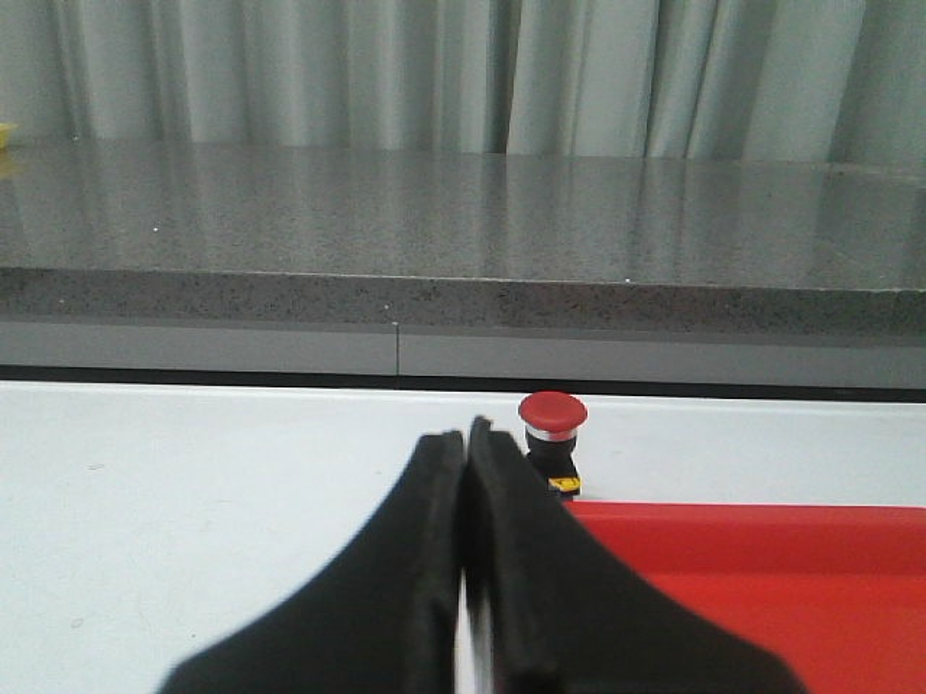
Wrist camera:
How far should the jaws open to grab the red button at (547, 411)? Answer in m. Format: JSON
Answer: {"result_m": 0.037}
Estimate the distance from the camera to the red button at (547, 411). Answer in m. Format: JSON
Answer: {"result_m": 0.398}
